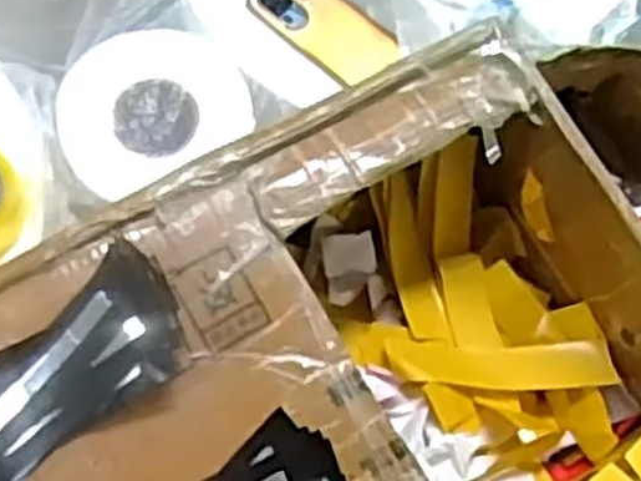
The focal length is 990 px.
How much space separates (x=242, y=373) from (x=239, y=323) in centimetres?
3.0

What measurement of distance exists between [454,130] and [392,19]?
1.325ft

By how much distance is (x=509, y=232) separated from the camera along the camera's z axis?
2.525 ft

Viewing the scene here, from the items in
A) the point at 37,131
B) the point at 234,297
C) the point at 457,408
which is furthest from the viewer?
the point at 37,131

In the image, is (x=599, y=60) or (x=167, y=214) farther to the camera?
(x=599, y=60)

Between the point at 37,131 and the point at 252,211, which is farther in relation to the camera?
the point at 37,131

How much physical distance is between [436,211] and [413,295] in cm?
6.6

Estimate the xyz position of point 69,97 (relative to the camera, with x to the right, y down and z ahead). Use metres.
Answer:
(-0.247, -0.140, 0.975)

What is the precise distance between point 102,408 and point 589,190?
33.0cm

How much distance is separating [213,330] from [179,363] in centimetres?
2.7

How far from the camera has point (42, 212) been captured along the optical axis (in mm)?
941

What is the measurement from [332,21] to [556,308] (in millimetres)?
412

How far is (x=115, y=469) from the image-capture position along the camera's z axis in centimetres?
55.4

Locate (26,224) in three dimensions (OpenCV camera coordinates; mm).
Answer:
(-273, -15, 929)

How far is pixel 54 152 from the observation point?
3.141 ft

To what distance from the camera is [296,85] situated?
0.99m

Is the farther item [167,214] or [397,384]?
[397,384]

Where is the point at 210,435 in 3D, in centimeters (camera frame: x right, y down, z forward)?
(-6.2, 11.0, 56.6)

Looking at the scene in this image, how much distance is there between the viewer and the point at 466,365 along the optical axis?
0.72 meters

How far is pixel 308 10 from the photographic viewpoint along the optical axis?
101.4 centimetres

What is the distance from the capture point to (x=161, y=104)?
0.97 metres

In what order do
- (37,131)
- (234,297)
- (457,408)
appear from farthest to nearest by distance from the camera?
(37,131) > (457,408) > (234,297)

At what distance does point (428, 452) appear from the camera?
69.4cm
